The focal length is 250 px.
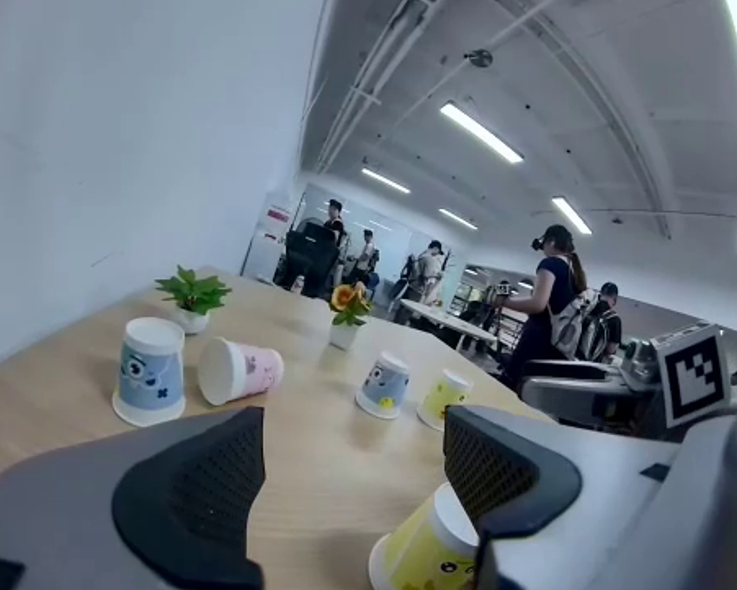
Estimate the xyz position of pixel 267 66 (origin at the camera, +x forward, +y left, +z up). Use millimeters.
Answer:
(667, 371, 857)

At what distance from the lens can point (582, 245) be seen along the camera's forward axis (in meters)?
4.349

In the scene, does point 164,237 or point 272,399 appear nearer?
point 272,399

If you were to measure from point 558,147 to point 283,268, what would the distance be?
423.0 centimetres

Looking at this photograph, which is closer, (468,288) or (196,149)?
(196,149)

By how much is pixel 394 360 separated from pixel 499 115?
13.494 feet

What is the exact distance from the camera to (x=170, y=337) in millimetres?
182

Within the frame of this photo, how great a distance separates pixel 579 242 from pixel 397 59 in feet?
17.145

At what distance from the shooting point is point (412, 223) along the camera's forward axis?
5.069 m

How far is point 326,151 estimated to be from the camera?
422.5cm

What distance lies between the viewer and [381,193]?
4992mm

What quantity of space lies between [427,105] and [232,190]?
11.922 feet

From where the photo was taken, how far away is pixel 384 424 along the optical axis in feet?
1.088

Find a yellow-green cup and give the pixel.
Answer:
(420, 553)

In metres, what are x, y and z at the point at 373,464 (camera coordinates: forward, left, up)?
(0.246, -0.007, -0.190)

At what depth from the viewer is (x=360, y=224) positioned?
4962 millimetres

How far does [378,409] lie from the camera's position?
0.343 metres

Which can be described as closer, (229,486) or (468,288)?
(229,486)
